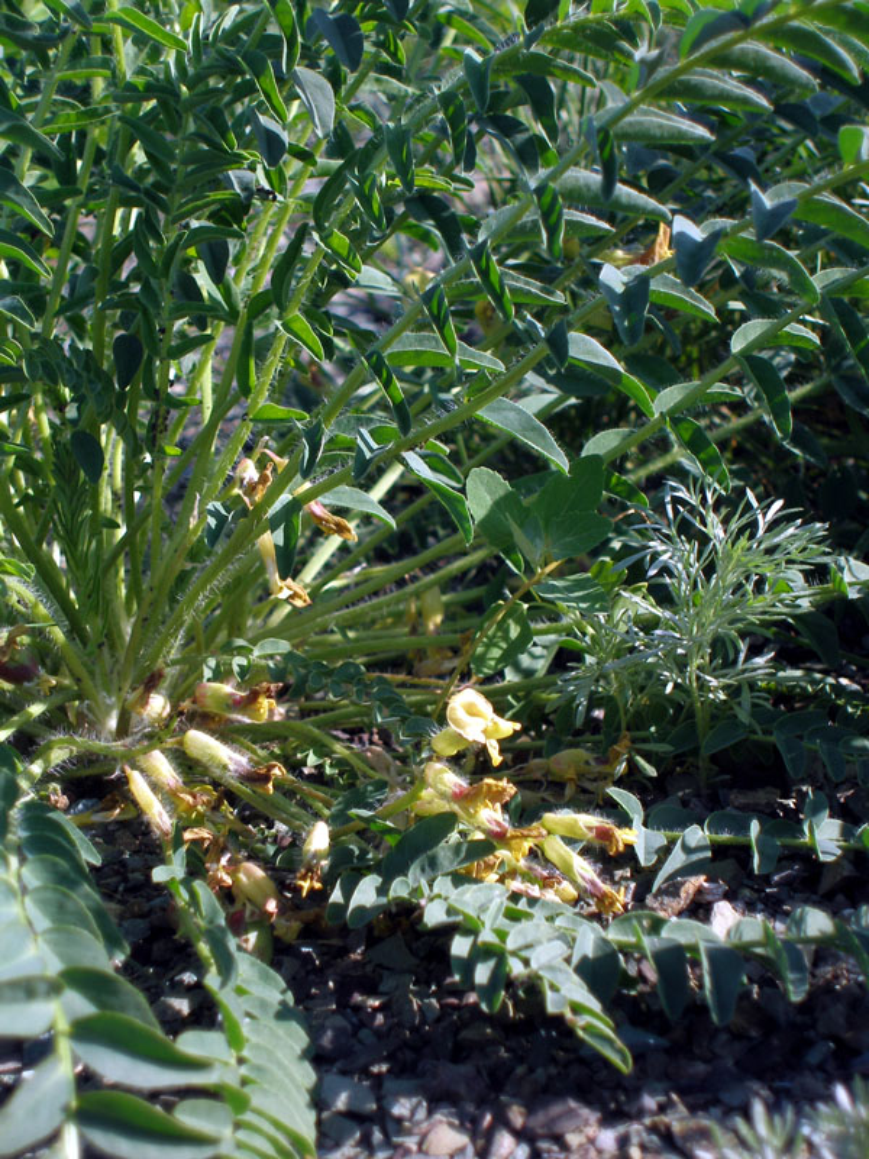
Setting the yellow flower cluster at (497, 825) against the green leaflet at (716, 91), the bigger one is the yellow flower cluster.
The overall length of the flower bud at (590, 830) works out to 2.0 cm.
